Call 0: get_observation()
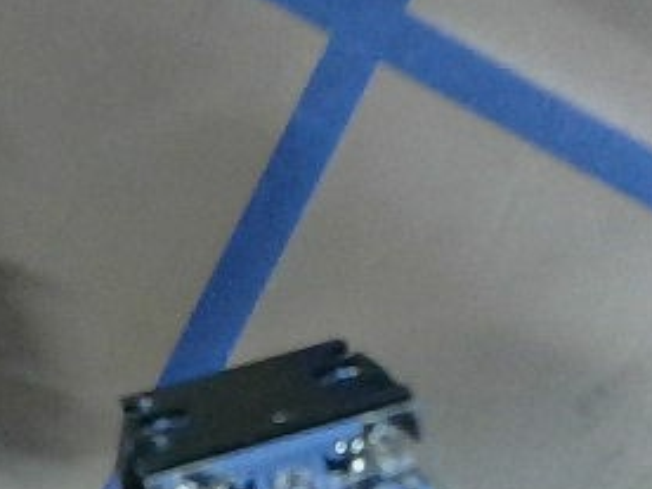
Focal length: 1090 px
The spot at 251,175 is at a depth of 19.8 cm.
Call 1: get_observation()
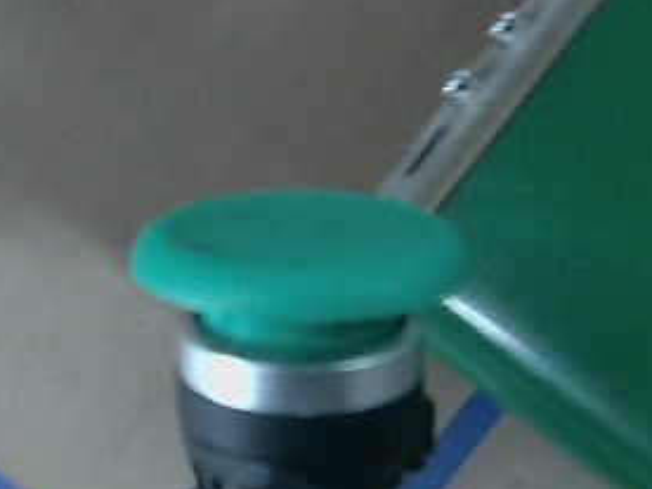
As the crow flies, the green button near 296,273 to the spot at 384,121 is 15.5 cm.
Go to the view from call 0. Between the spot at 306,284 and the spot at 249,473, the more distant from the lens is the spot at 306,284.
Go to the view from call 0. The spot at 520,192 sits 20.9 cm from the camera.
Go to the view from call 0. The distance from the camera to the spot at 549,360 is 21.6 cm.
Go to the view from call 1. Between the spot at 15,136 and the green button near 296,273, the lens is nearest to the green button near 296,273.
